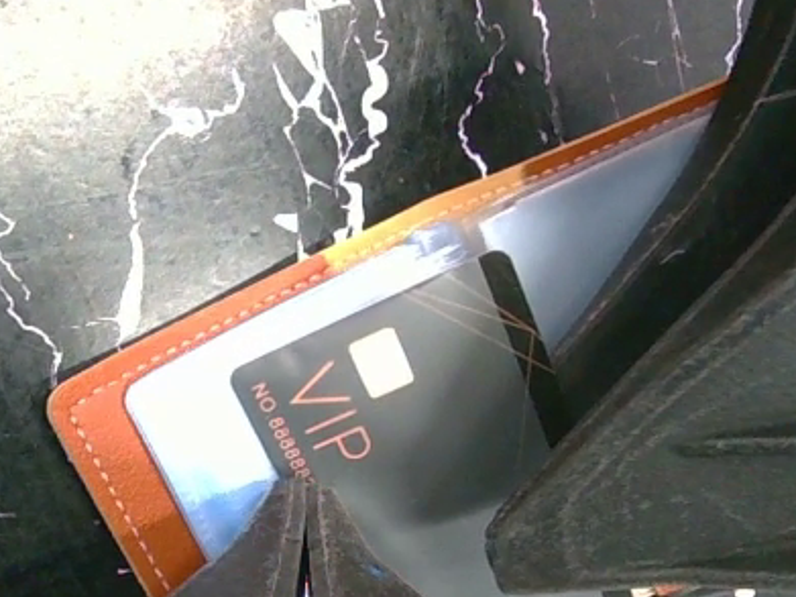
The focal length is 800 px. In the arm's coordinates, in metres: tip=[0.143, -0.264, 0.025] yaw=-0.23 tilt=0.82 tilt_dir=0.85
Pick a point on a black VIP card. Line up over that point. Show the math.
Black VIP card: at (418, 406)
Spot straight below the gripper: (279, 490)
Gap right in the image: about 0.022 m
Gap up in the image: about 0.019 m
Image right, in the arm's axes = (cos(yaw), sin(yaw)) = (cos(-0.23), sin(-0.23)) = (0.974, -0.228)
Image up, in the arm's axes = (-sin(yaw), cos(yaw)) = (0.228, 0.974)
Move = gap right * image right + gap up * image up = 0.022 * (0.974, -0.228) + 0.019 * (0.228, 0.974) = (0.026, 0.013) m
Goal = tip + move = (0.143, -0.264) + (0.026, 0.013) = (0.169, -0.251) m
Length of the move = sqrt(0.026^2 + 0.013^2) = 0.029 m
Lined up already (within 0.02 m)? 0.029 >= 0.02, so no
